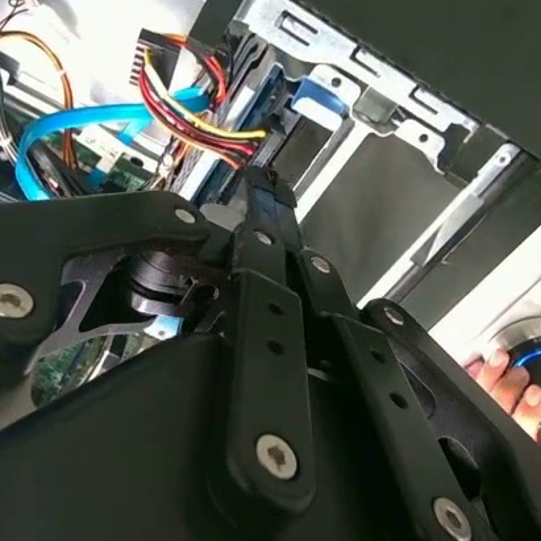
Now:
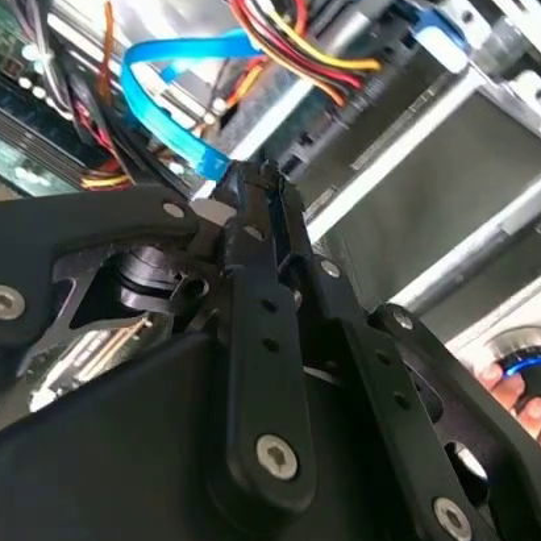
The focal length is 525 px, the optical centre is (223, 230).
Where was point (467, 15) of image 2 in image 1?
[337, 80]
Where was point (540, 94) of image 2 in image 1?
[423, 137]
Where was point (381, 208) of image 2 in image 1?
[342, 231]
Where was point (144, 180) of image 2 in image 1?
hidden
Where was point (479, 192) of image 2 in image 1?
[414, 217]
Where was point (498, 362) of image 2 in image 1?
[507, 354]
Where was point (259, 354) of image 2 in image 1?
on the gripper
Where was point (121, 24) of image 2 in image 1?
[84, 89]
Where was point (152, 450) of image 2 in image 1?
on the gripper
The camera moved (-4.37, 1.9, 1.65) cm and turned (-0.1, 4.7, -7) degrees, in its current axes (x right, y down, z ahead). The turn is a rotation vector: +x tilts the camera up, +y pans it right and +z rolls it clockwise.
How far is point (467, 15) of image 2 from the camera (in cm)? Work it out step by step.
Same point in image 1: (337, 80)
Lens distortion: small
Corrected for the turn = (337, 80) rotated by (0.1, -4.7, 7) degrees = (310, 94)
Shift in x = 310 − 467 = -157 px
Pixels from centre = 310 − 223 = 87 px
Depth = (focal length × move right − pixels from centre × move ahead) ÷ shift = (525 × (-4.37) − 87 × 1.65) ÷ (-157) = (-2294.25 − 143.55) ÷ (-157) = -2437.8 ÷ (-157) = 15.5 cm
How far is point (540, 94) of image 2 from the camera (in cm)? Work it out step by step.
Same point in image 1: (423, 137)
Lens distortion: small
Corrected for the turn = (423, 137) rotated by (0.1, -4.7, 7) degrees = (385, 160)
Shift in x = 385 − 540 = -155 px
Pixels from centre = 385 − 223 = 162 px
Depth = (focal length × move right − pixels from centre × move ahead) ÷ shift = (525 × (-4.37) − 162 × 1.65) ÷ (-155) = (-2294.25 − 267.3) ÷ (-155) = -2561.55 ÷ (-155) = 16.5 cm
